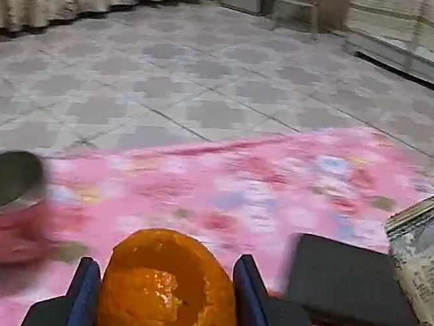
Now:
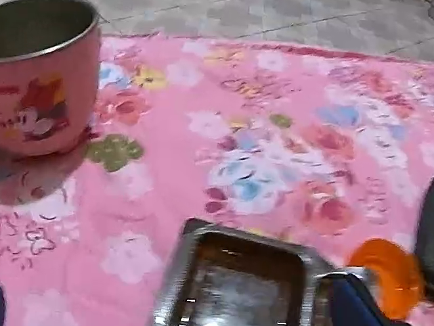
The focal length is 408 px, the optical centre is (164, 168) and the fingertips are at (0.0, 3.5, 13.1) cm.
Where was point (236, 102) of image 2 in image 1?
[148, 204]
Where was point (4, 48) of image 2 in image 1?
out of view
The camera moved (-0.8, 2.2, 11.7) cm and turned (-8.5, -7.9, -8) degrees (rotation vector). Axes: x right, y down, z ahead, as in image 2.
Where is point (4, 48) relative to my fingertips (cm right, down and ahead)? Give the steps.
In image 1: out of view, so can't triangulate
Estimated depth: about 20.9 cm
Right of the camera: about -9.0 cm
Down from the camera: about -6.7 cm
From the fingertips = (right, down, depth) - fingertips = (-9.0, -6.7, 20.9) - (0.0, 3.5, 13.1) = (-9.0, -10.2, 7.8) cm
Is that point where the fingertips would close? no
